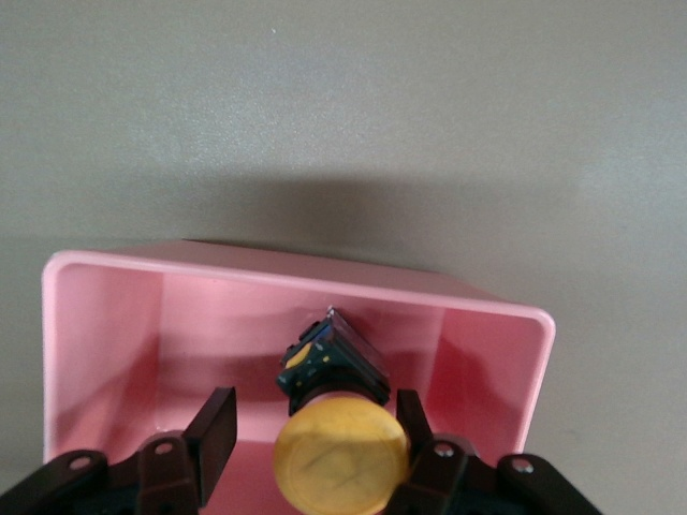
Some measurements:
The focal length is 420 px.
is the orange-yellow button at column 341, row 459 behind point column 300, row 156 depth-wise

no

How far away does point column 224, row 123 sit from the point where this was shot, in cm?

That's 16.8cm.

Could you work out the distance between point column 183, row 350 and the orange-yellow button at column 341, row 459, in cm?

Best guess: 10.3cm.

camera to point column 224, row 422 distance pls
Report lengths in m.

0.144m from the camera.

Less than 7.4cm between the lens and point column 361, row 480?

no

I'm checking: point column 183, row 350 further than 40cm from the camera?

no

